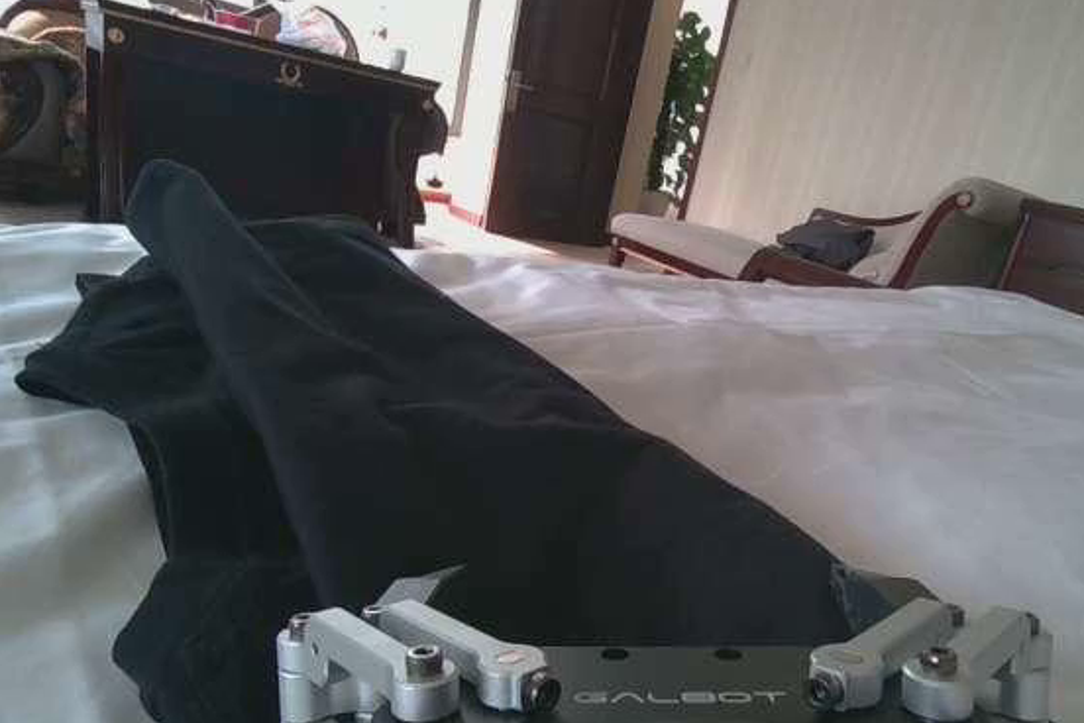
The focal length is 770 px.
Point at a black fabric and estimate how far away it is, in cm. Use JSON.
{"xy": [831, 242], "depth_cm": 333.0}
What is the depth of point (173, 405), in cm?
25.8
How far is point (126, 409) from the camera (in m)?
0.26
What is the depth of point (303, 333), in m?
0.30
